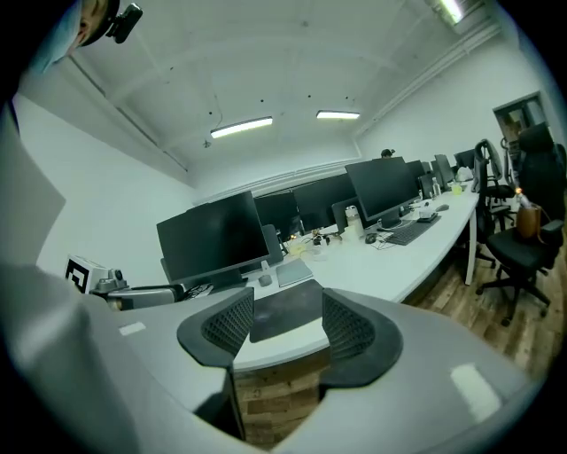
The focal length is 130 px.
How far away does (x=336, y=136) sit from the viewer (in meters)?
3.586

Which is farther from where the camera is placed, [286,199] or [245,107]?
[245,107]

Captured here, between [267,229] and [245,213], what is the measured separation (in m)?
0.220

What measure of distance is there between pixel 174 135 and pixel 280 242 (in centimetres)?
333.8

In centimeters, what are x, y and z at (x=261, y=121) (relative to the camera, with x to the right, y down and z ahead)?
(-44.7, -195.6, 214.0)

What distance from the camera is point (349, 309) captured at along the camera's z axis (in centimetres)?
6.9

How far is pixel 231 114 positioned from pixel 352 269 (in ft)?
11.033

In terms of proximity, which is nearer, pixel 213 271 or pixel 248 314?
pixel 248 314

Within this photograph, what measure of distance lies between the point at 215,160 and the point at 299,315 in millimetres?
3963

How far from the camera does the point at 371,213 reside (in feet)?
2.043

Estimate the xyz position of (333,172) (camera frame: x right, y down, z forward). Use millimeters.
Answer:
(1388, -1502, 3595)

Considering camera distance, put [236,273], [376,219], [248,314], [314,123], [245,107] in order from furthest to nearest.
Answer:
[314,123], [245,107], [376,219], [236,273], [248,314]

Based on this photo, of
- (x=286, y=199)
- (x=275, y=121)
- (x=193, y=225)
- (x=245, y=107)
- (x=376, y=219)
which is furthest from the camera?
(x=275, y=121)

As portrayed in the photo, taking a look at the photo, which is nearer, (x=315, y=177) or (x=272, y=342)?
(x=272, y=342)

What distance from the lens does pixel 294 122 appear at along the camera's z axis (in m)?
2.974

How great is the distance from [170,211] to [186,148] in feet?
5.659

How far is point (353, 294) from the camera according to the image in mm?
84

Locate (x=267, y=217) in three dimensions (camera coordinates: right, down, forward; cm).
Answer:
(-14.2, -5.3, 102.4)

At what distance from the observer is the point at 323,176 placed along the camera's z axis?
11.710ft

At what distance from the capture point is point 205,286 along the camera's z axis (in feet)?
2.296

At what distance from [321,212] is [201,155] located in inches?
145.36

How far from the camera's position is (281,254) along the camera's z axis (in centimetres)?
79.1

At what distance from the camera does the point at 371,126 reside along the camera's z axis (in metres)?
2.970
